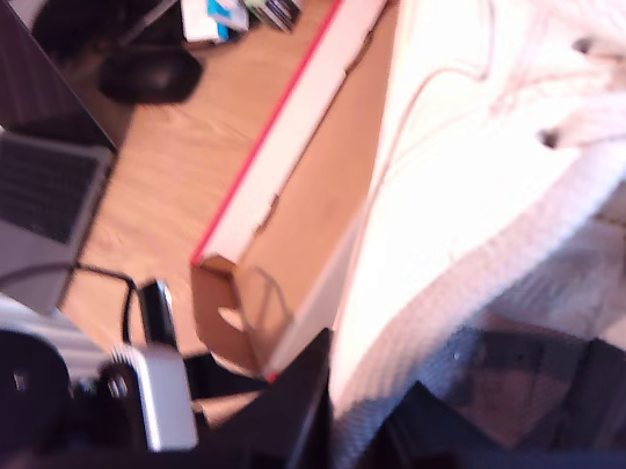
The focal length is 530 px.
How far away from the viewer does the spot at pixel (368, 33) sit?
(A) 0.892m
(B) 1.563m
(C) 0.509m
(D) 0.290m
C

Say whether the spot at pixel (205, 239) is located less than 0.34m from the camera that shot this.
(A) Yes
(B) No
B

Which is the closer of the two, the spot at pixel (36, 174) or the spot at pixel (155, 56)?
(A) the spot at pixel (155, 56)
(B) the spot at pixel (36, 174)
A

Is the distance from the camera to the spot at pixel (369, 34) greater than the distance to the spot at pixel (175, 193)?
(A) No
(B) Yes
A

Tell me how far into the scene the spot at pixel (103, 297) sits, measured from the camera.
(A) 0.183m
(B) 0.098m
(C) 0.341m
(D) 0.636m
D

